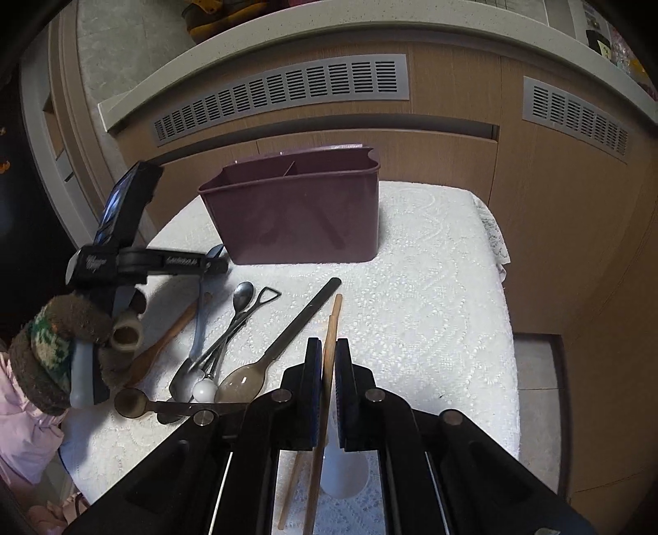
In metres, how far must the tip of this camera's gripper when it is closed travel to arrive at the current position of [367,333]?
0.09

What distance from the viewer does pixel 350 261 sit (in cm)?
27.6

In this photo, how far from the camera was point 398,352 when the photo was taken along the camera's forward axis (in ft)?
0.64

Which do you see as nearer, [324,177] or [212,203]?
[324,177]

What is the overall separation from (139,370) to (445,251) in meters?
0.36

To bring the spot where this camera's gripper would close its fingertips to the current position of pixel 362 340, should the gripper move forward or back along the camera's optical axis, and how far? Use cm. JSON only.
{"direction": "forward", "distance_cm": 7.8}

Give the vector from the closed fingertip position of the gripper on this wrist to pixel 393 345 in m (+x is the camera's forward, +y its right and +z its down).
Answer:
(0.070, 0.054, 0.018)

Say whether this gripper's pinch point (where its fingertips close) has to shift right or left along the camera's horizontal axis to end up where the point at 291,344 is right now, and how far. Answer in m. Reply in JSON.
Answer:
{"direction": "left", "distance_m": 0.032}

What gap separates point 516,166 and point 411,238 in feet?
0.88

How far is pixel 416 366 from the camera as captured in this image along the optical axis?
183 mm

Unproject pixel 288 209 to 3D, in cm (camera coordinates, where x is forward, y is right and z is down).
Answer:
(23.5, -3.8, -6.7)

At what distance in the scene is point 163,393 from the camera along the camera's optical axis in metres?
0.18

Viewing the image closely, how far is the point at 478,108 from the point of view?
0.28 meters

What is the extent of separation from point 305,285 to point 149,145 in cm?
62.2

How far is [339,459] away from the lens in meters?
0.14

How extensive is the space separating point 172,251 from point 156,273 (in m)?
0.02

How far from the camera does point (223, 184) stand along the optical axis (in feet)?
0.90

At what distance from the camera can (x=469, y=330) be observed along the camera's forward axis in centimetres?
19.5

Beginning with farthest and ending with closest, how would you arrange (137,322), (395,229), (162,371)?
(395,229)
(162,371)
(137,322)

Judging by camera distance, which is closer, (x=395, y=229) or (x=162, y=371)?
(x=162, y=371)

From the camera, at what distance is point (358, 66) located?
0.948ft

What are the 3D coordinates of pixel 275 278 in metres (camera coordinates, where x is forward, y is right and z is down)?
(0.275, -0.057, 0.000)

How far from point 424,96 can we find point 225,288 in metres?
0.40

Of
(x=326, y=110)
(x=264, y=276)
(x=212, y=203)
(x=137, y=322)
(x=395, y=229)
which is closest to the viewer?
(x=137, y=322)

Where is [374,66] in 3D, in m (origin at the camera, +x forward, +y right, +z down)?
(0.282, 0.072, -0.327)

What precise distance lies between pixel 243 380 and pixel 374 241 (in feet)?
0.60

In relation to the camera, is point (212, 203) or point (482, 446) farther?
point (212, 203)
